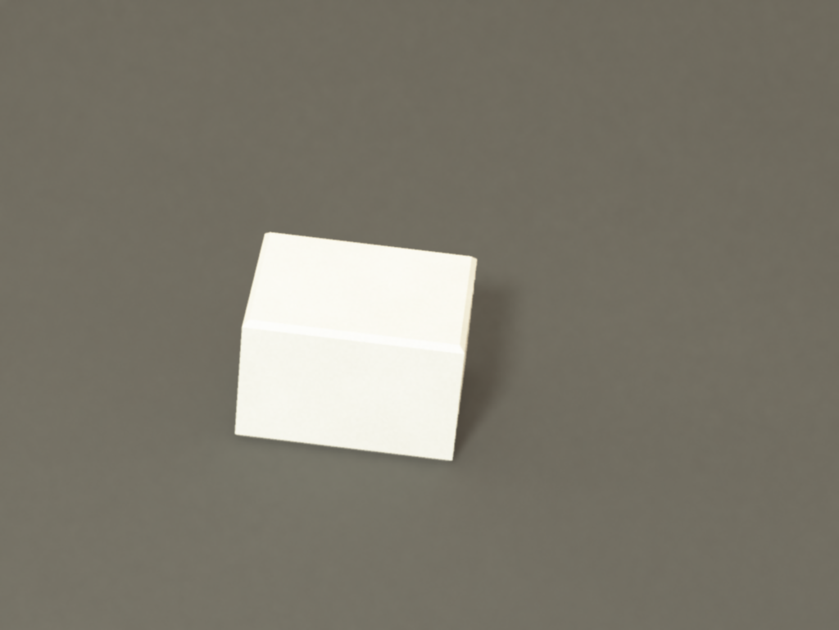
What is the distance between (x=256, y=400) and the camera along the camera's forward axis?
2.147ft

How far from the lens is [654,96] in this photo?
2.622ft

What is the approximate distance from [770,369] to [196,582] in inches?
5.97

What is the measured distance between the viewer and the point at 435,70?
801mm

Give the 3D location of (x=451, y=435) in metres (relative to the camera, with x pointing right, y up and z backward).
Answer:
(0.007, -0.025, -0.655)

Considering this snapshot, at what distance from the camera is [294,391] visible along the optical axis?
652mm

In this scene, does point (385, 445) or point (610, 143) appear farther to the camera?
point (610, 143)

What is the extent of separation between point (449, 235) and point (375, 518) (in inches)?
4.42

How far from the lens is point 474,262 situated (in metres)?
0.672

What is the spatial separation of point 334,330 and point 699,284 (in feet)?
0.382

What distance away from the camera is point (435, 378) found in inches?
25.49

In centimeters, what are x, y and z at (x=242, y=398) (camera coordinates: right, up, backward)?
(-3.7, -1.7, -65.4)

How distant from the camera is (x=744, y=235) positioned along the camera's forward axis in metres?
0.746

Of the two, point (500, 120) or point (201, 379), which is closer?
point (201, 379)

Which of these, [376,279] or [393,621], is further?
[376,279]

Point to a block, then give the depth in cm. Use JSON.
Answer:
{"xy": [355, 346], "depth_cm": 64.5}

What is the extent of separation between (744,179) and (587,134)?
0.041 metres

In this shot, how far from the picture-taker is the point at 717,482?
26.06 inches
